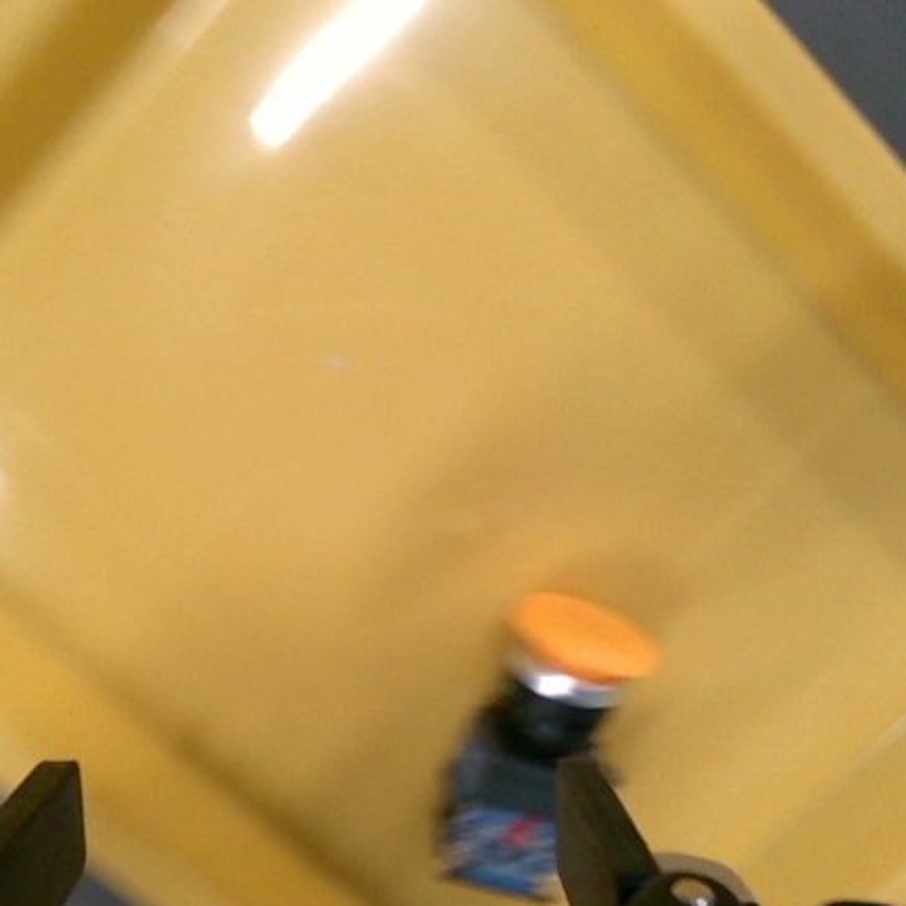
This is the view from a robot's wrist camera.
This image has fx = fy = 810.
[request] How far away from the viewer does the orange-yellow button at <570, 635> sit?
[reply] 21.8 centimeters
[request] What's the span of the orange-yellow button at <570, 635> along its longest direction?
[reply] 4.2 centimeters
